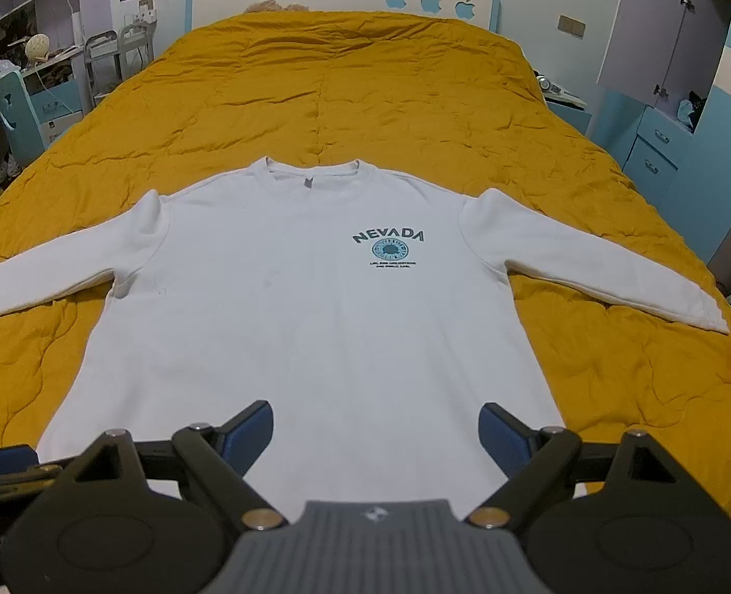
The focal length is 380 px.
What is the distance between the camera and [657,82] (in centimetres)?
131.2

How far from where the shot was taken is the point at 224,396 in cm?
32.3

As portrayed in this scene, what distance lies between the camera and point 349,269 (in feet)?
1.483

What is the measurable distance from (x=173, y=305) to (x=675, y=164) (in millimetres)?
2031

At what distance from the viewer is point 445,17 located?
160.7 centimetres

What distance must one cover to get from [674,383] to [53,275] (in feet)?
2.780

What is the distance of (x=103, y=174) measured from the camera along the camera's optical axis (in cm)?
67.4

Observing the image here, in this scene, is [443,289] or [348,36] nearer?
[443,289]

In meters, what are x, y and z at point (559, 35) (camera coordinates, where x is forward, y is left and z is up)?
(1.622, -1.077, 1.522)

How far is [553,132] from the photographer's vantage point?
937 mm

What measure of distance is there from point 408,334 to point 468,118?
2.612 feet

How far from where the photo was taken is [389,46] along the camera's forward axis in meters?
1.434

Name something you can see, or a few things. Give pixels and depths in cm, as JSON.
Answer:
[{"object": "bed", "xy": [381, 88], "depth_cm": 112.6}]

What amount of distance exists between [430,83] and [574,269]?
1.050m

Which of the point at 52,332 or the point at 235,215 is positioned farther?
the point at 235,215

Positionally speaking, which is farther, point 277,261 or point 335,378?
point 277,261

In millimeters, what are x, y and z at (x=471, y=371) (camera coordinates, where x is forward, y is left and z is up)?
(346, -98, -69)

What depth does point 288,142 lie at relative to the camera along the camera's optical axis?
0.774 m
